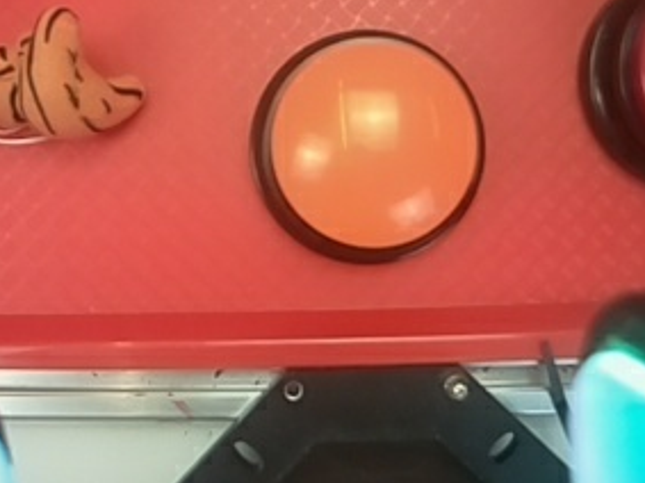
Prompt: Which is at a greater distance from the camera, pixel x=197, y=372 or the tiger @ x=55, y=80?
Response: Pixel x=197, y=372.

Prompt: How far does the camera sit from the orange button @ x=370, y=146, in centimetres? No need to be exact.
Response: 26 cm.

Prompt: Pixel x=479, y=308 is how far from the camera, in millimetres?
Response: 298 mm.

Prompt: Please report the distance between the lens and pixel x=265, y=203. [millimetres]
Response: 293 mm.

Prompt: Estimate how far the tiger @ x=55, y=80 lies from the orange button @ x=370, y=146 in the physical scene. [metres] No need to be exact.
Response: 0.11 m.

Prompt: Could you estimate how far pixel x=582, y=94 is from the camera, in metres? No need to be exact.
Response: 0.29 m.

